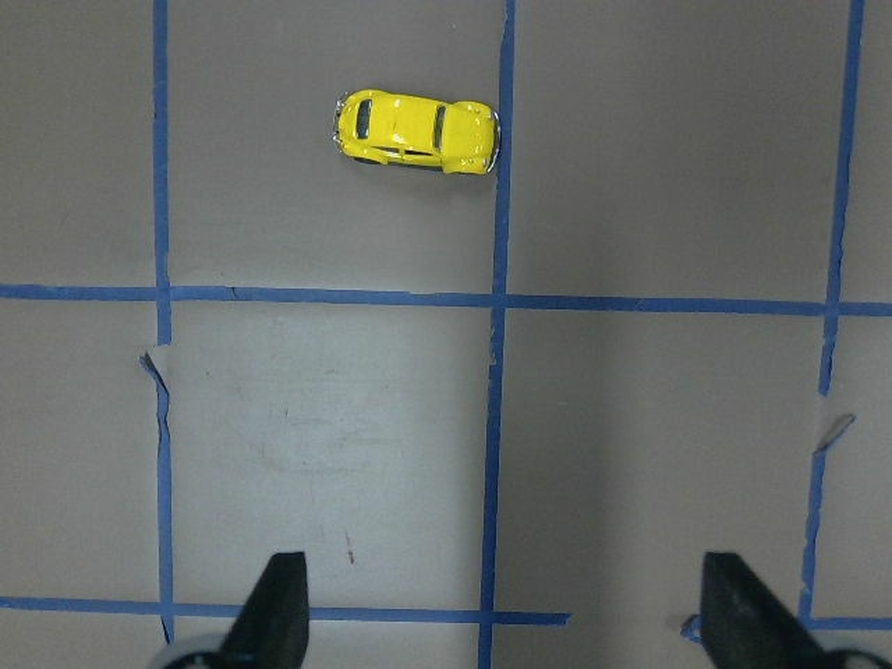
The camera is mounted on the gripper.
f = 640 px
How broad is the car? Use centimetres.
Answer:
4.5 cm
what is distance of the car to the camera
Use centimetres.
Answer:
42.3 cm
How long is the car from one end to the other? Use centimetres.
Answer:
11.2 cm
